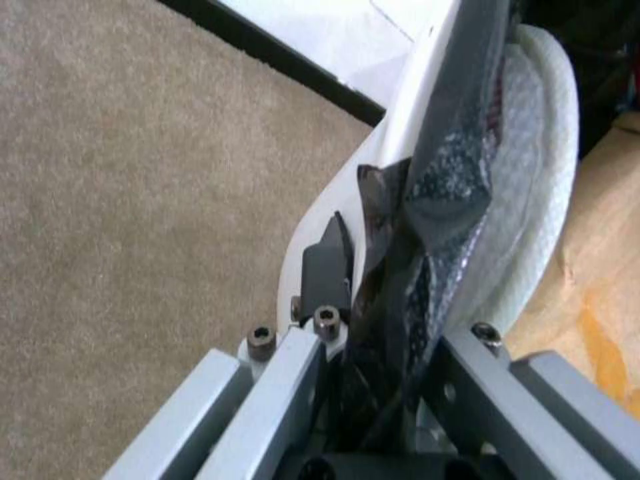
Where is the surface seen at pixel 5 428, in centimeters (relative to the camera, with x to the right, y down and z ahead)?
(-30.9, 14.0, 31.5)

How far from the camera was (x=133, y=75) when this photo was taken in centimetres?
49.1

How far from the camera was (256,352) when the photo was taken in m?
0.092

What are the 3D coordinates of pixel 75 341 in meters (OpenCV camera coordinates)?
(-0.279, 0.089, 0.365)

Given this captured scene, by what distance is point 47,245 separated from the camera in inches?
14.70

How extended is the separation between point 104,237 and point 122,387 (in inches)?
5.62

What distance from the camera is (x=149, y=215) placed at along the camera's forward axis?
1.486 feet

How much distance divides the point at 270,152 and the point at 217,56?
6.42 inches

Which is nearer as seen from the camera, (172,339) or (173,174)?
(172,339)

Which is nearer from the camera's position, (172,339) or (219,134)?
(172,339)

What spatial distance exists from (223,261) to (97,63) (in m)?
0.279

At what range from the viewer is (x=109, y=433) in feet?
1.188

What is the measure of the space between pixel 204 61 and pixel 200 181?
0.182 m

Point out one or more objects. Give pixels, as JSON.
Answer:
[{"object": "black bag", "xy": [433, 194]}, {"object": "white outer wall", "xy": [393, 147]}]

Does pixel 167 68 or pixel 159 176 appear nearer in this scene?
pixel 159 176

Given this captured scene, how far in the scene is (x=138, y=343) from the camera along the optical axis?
15.87 inches

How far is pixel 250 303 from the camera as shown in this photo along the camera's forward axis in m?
0.513

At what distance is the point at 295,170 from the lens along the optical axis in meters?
0.647
